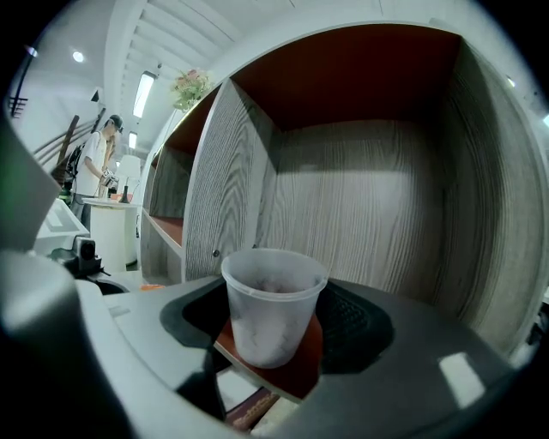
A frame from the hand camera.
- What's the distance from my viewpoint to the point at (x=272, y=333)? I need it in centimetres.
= 6.2
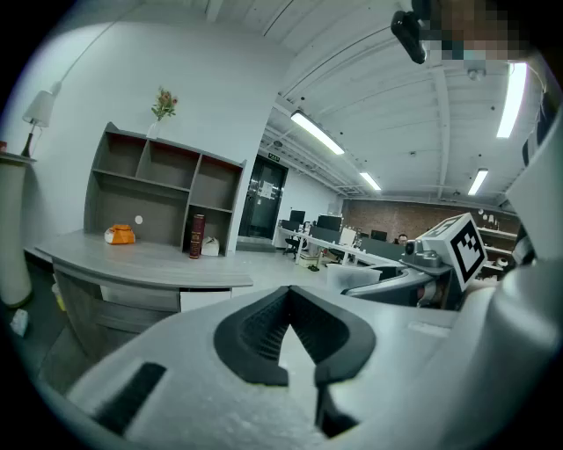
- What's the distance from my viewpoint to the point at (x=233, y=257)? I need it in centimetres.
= 79.0
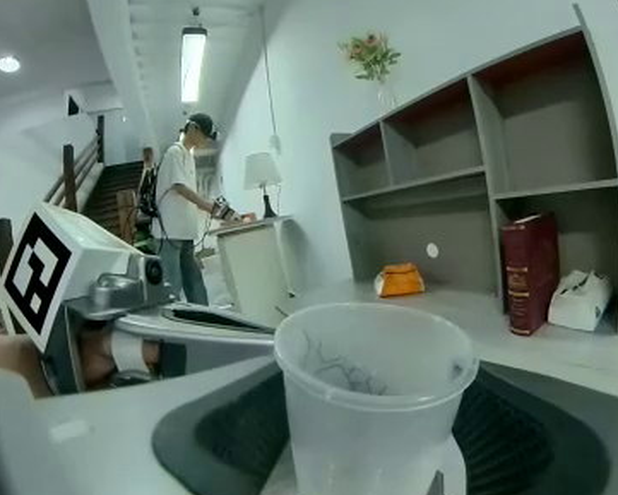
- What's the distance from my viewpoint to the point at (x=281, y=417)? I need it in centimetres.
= 8.5
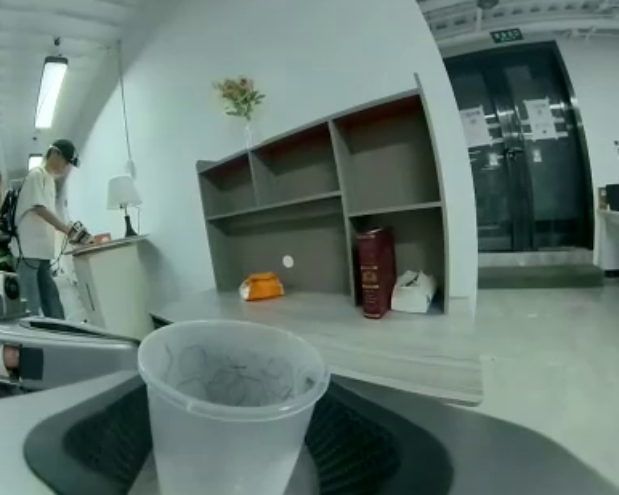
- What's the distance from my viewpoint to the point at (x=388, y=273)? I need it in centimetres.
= 70.1
